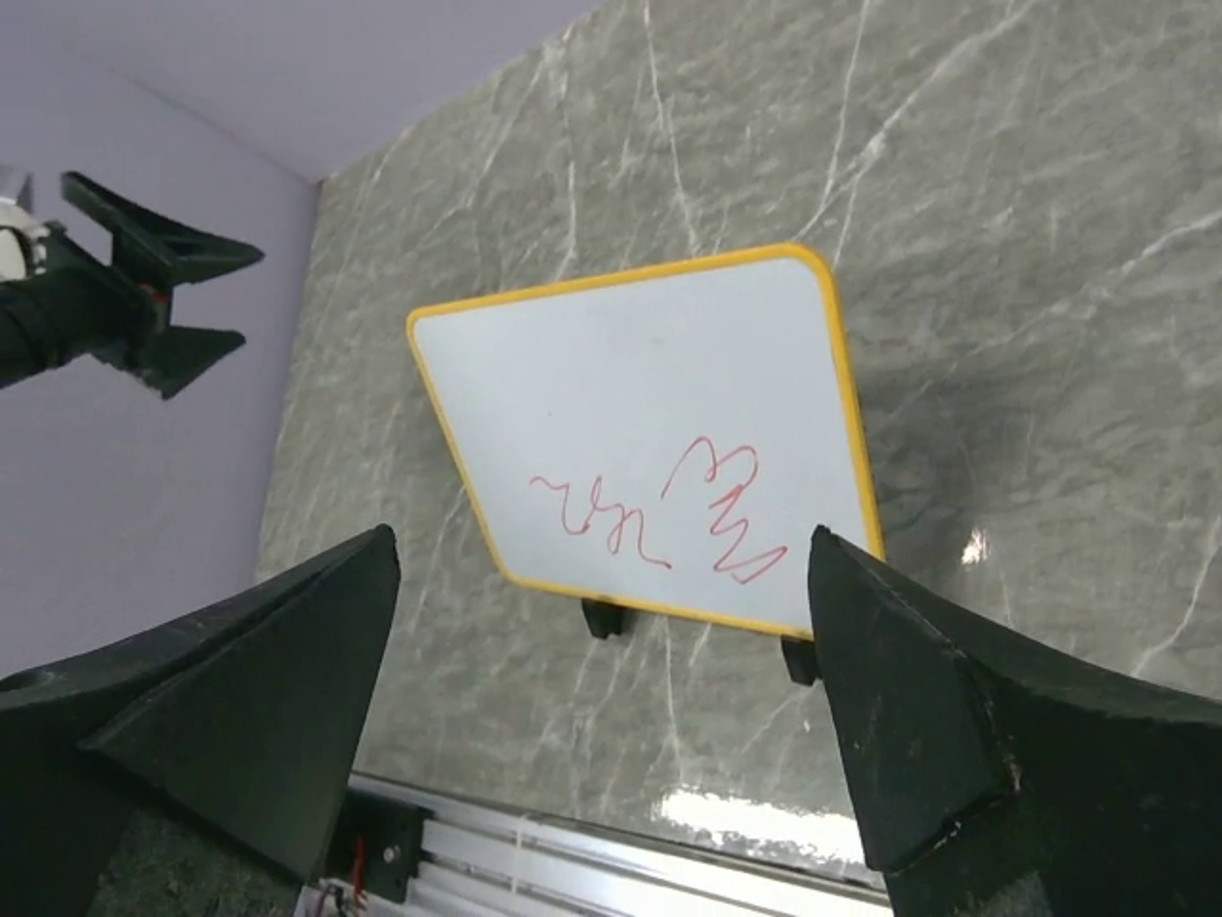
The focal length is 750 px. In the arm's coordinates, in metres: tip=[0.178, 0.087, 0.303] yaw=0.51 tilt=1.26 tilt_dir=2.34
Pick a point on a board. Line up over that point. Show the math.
Board: pixel (652, 425)
Going straight down, the gripper lands at: (1002, 628)
Error right in the picture ≈ -0.136 m
Error up in the picture ≈ 0.108 m
Picture right, in the arm's axes = (cos(yaw), sin(yaw)) = (cos(0.51), sin(0.51)) = (0.873, 0.488)
Picture up, in the arm's axes = (-sin(yaw), cos(yaw)) = (-0.488, 0.873)
Move = error right · picture right + error up · picture up = -0.136 · (0.873, 0.488) + 0.108 · (-0.488, 0.873) = (-0.171, 0.028) m
Goal = tip + move = (0.178, 0.087) + (-0.171, 0.028) = (0.007, 0.115) m
Length of the move = √((-0.171)² + 0.028²) = 0.173 m
Lined up already (within 0.02 m)? 0.173 ≥ 0.02, so no
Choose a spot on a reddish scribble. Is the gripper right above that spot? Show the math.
Reddish scribble: pixel (621, 511)
Going straight down, the gripper lands at: (1002, 628)
Error right in the picture ≈ -0.186 m
Error up in the picture ≈ 0.073 m
Picture right, in the arm's axes = (cos(yaw), sin(yaw)) = (cos(0.51), sin(0.51)) = (0.873, 0.488)
Picture up, in the arm's axes = (-sin(yaw), cos(yaw)) = (-0.488, 0.873)
Move = error right · picture right + error up · picture up = -0.186 · (0.873, 0.488) + 0.073 · (-0.488, 0.873) = (-0.198, -0.027) m
Goal = tip + move = (0.178, 0.087) + (-0.198, -0.027) = (-0.020, 0.060) m
Length of the move = √((-0.198)² + (-0.027)²) = 0.200 m
Lined up (within 0.02 m)? 0.200 ≥ 0.02, so no
